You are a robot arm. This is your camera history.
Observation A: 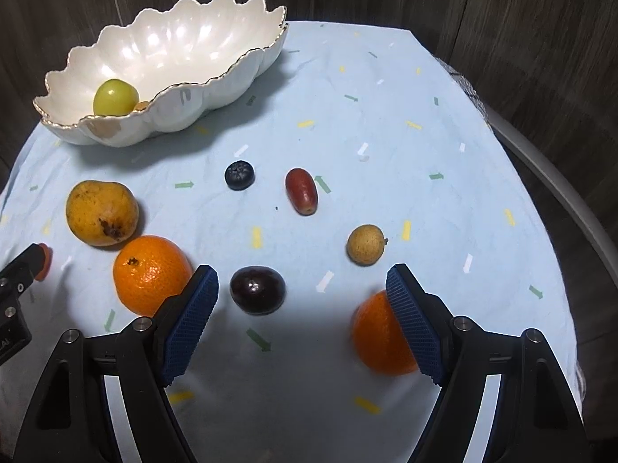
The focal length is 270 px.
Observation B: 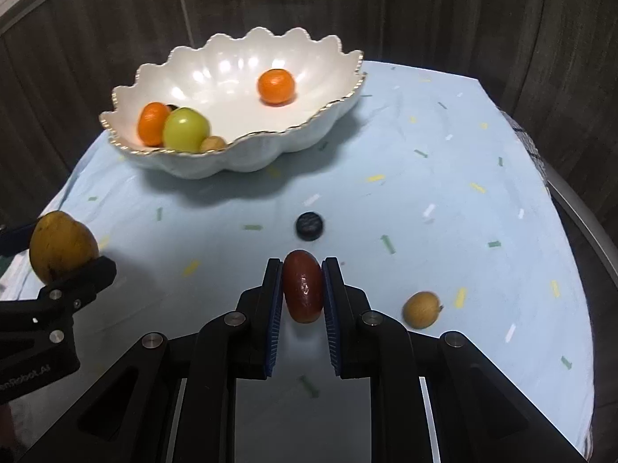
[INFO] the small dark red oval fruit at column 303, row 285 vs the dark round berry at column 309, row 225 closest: the small dark red oval fruit
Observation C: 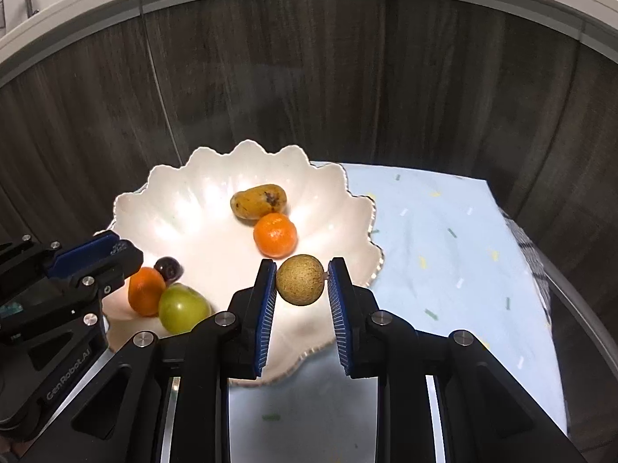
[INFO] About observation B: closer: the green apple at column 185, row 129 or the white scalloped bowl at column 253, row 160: the white scalloped bowl
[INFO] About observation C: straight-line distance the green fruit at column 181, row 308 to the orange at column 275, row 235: 115 mm
